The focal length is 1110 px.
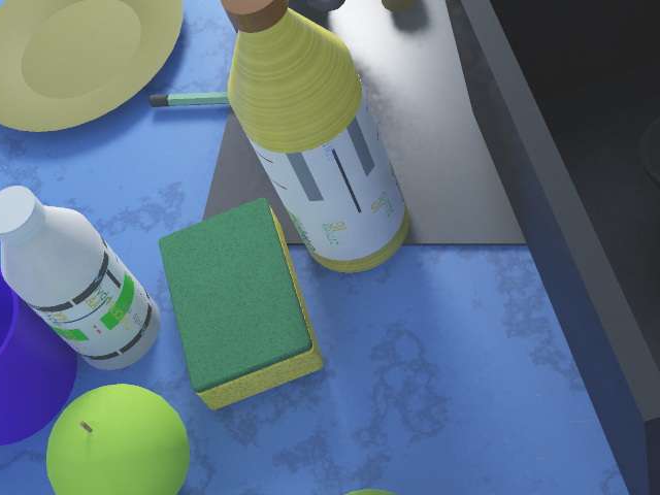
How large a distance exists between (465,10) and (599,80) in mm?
195

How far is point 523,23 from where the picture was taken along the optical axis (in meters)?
0.647

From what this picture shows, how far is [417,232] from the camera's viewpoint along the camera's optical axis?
26.97 inches

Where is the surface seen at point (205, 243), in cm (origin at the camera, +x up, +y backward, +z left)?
(0.2, -68.3, 7.6)

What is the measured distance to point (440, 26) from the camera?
0.767m

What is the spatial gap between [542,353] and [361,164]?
0.484 feet

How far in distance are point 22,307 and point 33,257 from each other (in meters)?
0.056

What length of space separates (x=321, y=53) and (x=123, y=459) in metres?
0.234

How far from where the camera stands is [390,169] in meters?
0.645

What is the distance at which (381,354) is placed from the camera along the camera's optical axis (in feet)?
2.136

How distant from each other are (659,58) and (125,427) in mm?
397

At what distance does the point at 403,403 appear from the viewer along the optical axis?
631 millimetres

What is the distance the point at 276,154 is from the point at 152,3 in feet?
1.031

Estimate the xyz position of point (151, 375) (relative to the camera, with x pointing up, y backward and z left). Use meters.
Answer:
(-0.079, -0.685, 0.110)

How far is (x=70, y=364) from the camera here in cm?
69.4

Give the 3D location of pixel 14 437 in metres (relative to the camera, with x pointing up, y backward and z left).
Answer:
(-0.117, -0.680, 0.193)

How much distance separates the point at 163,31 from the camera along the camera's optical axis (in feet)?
2.701

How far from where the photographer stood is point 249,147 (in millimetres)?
756
